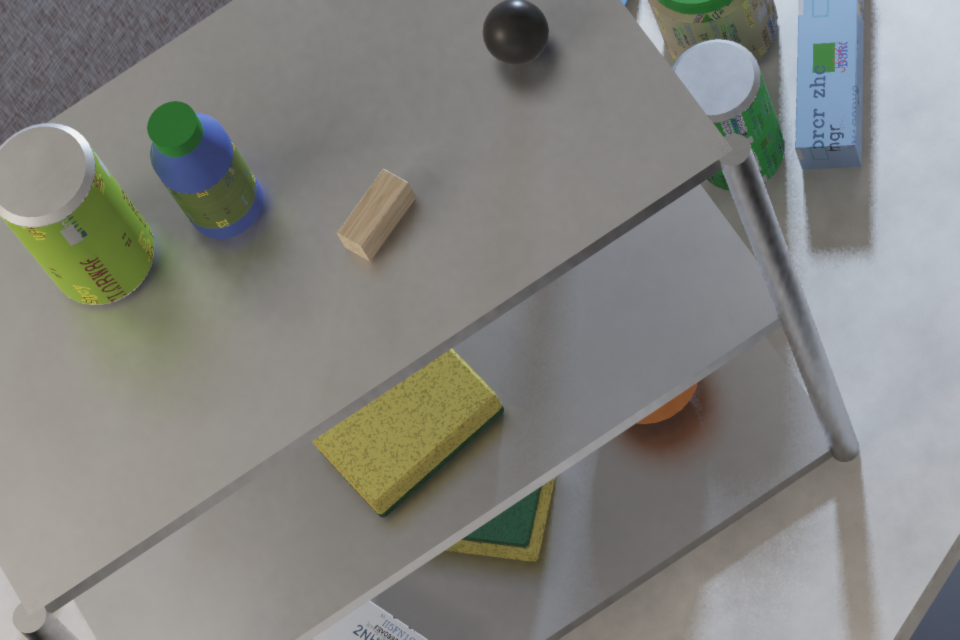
<question>what depth is the ball at (515, 32) at
Answer in metres. Round it. Just the number.</question>
<answer>2.2</answer>
<question>Guess how far the can at (73, 215) is from the lens. Answer in metres. Round it. Just the number.</question>
<answer>2.1</answer>
<question>Okay, the point at (601, 494) versus the bottle at (203, 171): which one's closer to the camera?</question>
<answer>bottle at (203, 171)</answer>
<question>I'd like to know the distance between the can at (73, 215) and the ball at (515, 32). Answer in metres. Round it. Just the number.</question>
<answer>0.3</answer>
<question>Can you estimate how far the point at (210, 341) is from the bottle at (203, 171)? Answer in metres. Round it. Just the number.</question>
<answer>0.1</answer>
